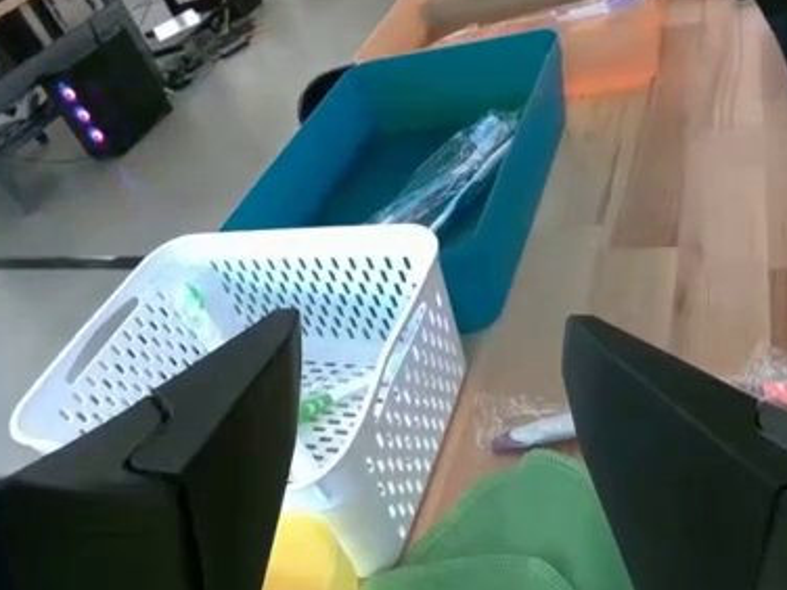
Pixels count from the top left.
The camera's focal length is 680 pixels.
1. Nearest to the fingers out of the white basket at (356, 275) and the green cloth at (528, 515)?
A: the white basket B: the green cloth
B
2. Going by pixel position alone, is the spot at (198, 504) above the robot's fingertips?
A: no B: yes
A
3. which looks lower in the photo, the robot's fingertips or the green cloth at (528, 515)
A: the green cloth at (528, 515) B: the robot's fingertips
A
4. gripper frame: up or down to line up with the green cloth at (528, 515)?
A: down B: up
A
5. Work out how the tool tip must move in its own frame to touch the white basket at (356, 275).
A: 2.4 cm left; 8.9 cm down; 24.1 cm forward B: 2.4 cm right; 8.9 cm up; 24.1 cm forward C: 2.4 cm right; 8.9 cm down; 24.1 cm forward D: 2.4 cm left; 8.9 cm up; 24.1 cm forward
A
